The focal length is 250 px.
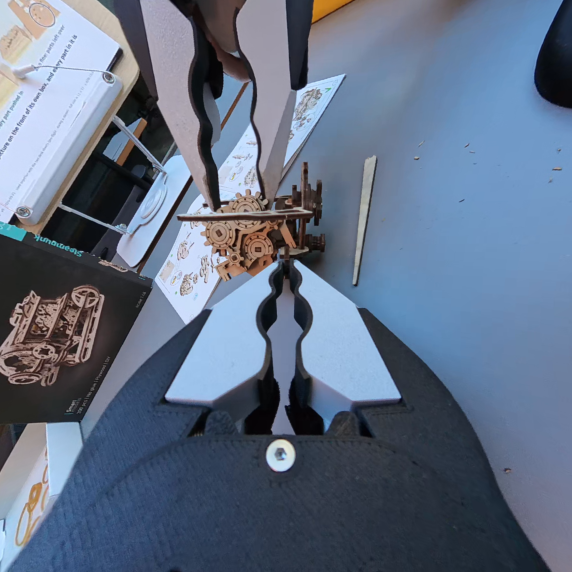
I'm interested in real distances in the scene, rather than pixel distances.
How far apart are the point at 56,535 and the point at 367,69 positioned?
0.337 m

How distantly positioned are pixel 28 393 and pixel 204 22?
0.380 meters

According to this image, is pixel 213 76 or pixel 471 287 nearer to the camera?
pixel 471 287

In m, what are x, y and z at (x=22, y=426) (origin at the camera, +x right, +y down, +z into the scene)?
(-0.445, 0.235, 0.419)

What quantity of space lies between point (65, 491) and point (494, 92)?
255mm

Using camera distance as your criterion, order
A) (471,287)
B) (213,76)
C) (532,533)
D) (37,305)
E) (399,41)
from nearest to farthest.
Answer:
(532,533) → (471,287) → (213,76) → (399,41) → (37,305)

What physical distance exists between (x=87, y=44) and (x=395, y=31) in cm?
35.4

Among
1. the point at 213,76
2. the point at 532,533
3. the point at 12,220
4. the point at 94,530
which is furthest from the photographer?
the point at 12,220

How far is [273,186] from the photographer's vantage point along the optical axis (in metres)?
0.151

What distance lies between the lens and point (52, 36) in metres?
0.285

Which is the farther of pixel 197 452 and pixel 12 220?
pixel 12 220

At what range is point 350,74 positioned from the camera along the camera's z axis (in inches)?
9.69

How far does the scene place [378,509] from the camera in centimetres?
4.3

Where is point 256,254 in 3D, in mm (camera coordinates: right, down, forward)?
(-19, -20, 155)

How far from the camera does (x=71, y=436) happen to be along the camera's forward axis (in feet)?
0.953

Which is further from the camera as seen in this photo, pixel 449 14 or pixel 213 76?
pixel 449 14

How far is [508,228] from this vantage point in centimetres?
11.9

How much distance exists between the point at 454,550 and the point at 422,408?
0.088 ft

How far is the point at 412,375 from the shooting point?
70 millimetres

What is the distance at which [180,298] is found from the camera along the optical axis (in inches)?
11.08

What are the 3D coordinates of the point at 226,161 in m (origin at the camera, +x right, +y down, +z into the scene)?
(-0.084, -0.176, 0.343)

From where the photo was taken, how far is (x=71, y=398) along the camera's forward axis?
30.2 centimetres

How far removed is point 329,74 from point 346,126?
103mm
